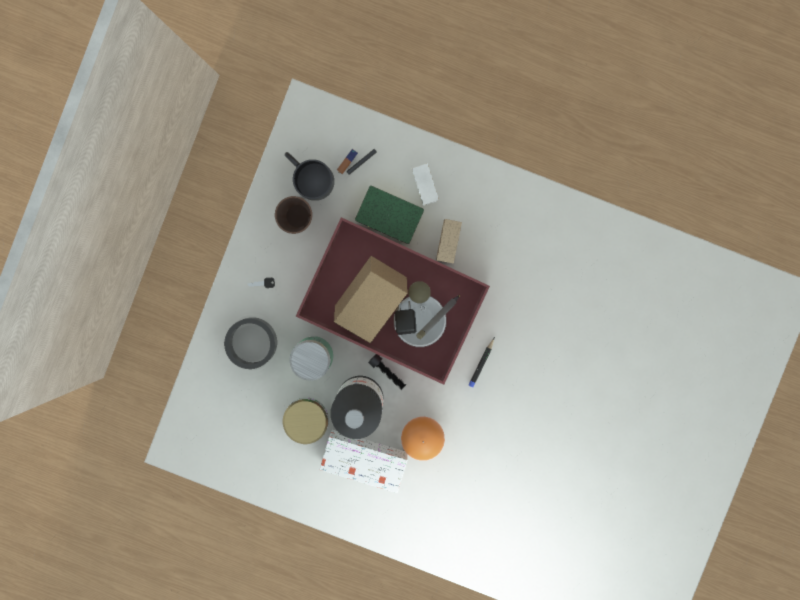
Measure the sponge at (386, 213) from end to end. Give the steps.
Actual size ≈ 11.2 cm
Edges: (362, 202), (416, 227)
Size in the image = √((416 − 362)² + (227 − 202)²) = 60 px
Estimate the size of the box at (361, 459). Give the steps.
Actual size ≈ 14.7 cm
Edges: (325, 449), (402, 472)
Size in the image = √((402 − 325)² + (472 − 449)²) = 80 px
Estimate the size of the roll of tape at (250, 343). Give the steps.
Actual size ≈ 9.7 cm
Edges: (224, 343), (276, 343)
Size in the image = 276 − 224 = 52 px
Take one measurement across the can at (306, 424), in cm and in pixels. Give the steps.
Actual size ≈ 8.4 cm
Edges: (306, 398), (306, 443)
Size in the image = 443 − 398 = 45 px
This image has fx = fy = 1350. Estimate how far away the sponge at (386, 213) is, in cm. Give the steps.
Depth = focal length × actual size ÷ size in the image = 1350 × 11.2 ÷ 60 = 252.0 cm
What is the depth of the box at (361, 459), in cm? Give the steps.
Depth = focal length × actual size ÷ size in the image = 1350 × 14.7 ÷ 80 = 248.1 cm
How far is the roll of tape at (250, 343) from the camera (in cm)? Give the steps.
Depth = focal length × actual size ÷ size in the image = 1350 × 9.7 ÷ 52 = 251.8 cm
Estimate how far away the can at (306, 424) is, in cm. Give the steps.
Depth = focal length × actual size ÷ size in the image = 1350 × 8.4 ÷ 45 = 252.0 cm
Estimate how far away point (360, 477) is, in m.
2.461
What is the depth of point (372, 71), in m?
3.305
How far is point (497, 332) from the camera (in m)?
2.550
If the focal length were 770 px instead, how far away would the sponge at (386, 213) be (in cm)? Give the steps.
Depth = focal length × actual size ÷ size in the image = 770 × 11.2 ÷ 60 = 143.7 cm
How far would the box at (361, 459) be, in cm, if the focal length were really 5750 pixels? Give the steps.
Depth = focal length × actual size ÷ size in the image = 5750 × 14.7 ÷ 80 = 1056.6 cm
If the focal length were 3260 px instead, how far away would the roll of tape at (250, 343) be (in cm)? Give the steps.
Depth = focal length × actual size ÷ size in the image = 3260 × 9.7 ÷ 52 = 608.1 cm
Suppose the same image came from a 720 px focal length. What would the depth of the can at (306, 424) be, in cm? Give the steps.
Depth = focal length × actual size ÷ size in the image = 720 × 8.4 ÷ 45 = 134.4 cm
